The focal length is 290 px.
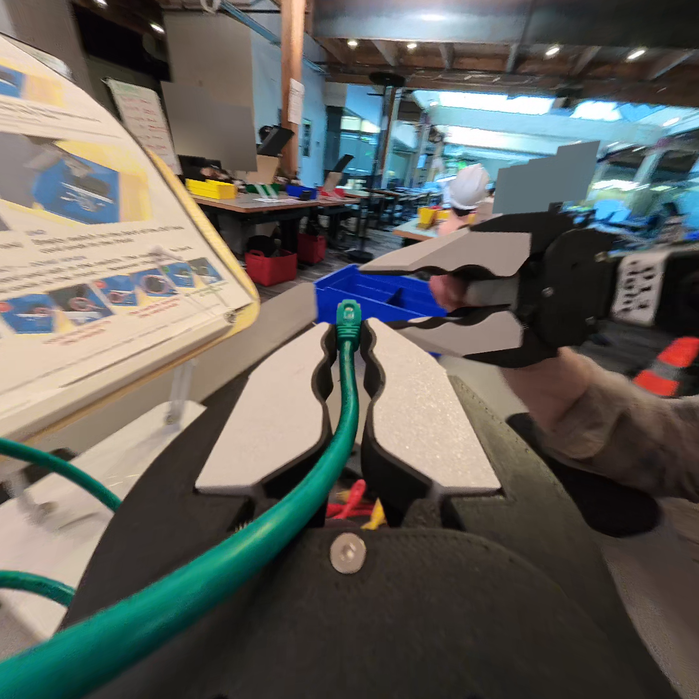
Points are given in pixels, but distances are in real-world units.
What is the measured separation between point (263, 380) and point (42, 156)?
310mm

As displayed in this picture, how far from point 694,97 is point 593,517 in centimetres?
782.7

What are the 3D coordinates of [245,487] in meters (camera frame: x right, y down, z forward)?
(-0.022, 0.030, 0.063)

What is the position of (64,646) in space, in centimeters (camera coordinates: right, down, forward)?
(-3.6, 3.7, 3.6)

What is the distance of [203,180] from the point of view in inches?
97.61

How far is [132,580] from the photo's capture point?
4.9 cm

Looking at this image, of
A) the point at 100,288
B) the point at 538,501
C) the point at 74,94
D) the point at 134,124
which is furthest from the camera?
the point at 134,124

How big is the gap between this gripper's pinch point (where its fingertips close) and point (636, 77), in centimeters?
786.3

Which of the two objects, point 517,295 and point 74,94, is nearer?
point 517,295

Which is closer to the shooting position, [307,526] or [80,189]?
[307,526]

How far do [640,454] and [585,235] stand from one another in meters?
0.280

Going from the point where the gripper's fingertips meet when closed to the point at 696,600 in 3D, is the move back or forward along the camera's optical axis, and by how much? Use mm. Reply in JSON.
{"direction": "forward", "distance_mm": 144}

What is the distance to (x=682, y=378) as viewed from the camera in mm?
2142

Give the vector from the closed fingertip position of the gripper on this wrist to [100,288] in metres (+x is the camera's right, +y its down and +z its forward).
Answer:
(-0.195, -0.037, 0.087)

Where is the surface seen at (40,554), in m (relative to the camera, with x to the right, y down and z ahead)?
(-0.265, 0.176, 0.251)

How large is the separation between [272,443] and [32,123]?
14.22 inches

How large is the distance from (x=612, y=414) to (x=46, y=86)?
2.053 ft

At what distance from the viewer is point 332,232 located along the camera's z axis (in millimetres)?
4330

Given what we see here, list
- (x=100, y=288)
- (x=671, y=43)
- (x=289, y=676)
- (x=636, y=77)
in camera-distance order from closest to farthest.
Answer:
1. (x=289, y=676)
2. (x=100, y=288)
3. (x=671, y=43)
4. (x=636, y=77)

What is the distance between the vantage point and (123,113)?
1159 mm

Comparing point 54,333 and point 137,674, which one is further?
point 54,333

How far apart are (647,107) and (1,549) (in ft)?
26.627

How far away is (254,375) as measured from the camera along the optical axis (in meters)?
0.094

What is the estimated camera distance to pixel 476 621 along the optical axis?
0.042 meters

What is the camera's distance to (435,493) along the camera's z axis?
6.2cm

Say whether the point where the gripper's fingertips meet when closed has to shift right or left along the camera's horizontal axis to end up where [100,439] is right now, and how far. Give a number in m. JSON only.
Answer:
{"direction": "left", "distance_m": 0.302}

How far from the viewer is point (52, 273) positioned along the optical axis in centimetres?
21.2
